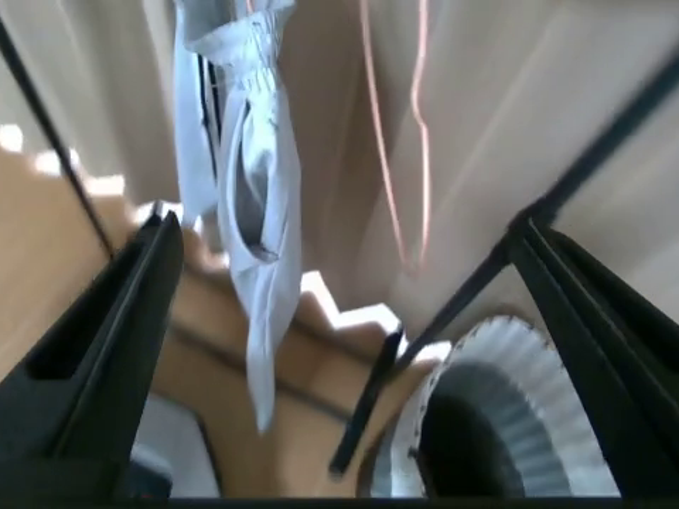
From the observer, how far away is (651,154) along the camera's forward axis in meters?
0.509

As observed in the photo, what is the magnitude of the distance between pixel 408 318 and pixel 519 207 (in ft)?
1.730

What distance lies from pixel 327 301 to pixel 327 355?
14.4 centimetres

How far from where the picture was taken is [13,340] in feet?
3.522

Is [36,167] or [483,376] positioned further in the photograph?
[36,167]

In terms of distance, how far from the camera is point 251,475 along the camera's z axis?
1.010 metres

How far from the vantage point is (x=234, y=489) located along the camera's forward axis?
39.10 inches

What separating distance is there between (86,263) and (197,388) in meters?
0.459

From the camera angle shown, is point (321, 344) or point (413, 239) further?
point (321, 344)

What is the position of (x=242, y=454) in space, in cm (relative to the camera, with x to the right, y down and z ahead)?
(-22.1, 45.5, 102.8)

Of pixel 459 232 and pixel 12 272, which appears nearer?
pixel 459 232

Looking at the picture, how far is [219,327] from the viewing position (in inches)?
45.46

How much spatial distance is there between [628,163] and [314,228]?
2.038ft

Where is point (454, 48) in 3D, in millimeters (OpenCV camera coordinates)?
(130, -233, 523)

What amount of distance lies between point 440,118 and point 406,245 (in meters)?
0.323

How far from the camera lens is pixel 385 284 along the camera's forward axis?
41.40 inches

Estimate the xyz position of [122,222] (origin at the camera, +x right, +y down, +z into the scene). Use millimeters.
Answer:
(-608, -90, 1248)

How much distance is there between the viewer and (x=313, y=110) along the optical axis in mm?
728

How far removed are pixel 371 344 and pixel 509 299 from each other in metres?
0.446

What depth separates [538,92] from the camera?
0.530m

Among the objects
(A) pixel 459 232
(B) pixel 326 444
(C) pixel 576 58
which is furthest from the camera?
(B) pixel 326 444

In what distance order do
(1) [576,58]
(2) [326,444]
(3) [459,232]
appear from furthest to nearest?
(2) [326,444] → (3) [459,232] → (1) [576,58]

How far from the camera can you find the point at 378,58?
23.07 inches
